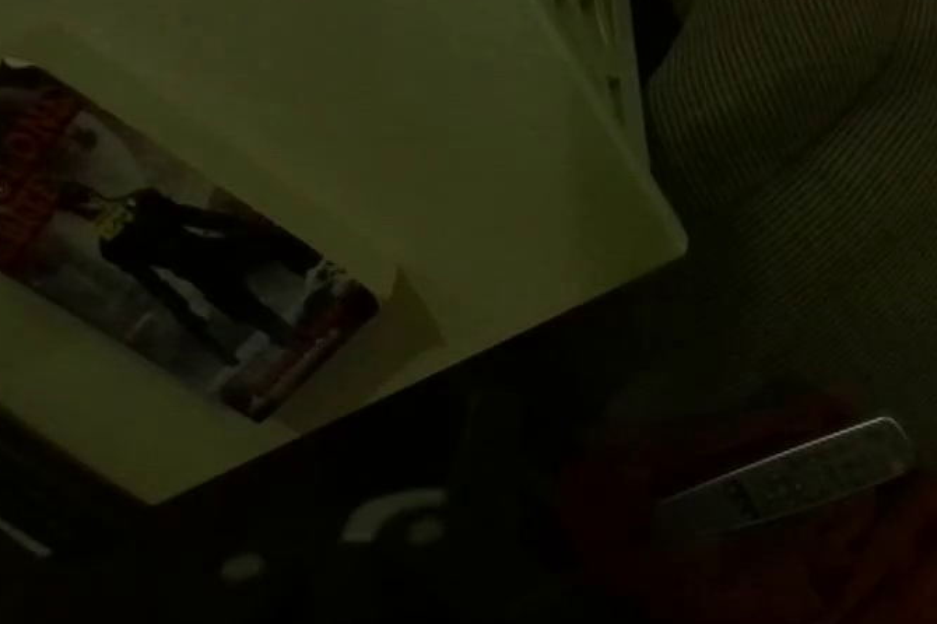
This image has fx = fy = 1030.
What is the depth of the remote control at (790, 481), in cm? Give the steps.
True span ≈ 16.2 cm
Endpoints: (661, 525), (909, 441)
Apparent span = √((909 − 661)² + (525 − 441)²) = 262 px
Depth = focal length × true span ÷ apparent span = 1030 × 16.2 ÷ 262 = 63.7 cm
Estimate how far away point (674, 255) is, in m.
0.481
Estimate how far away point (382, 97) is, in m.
0.432
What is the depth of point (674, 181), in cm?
60.2
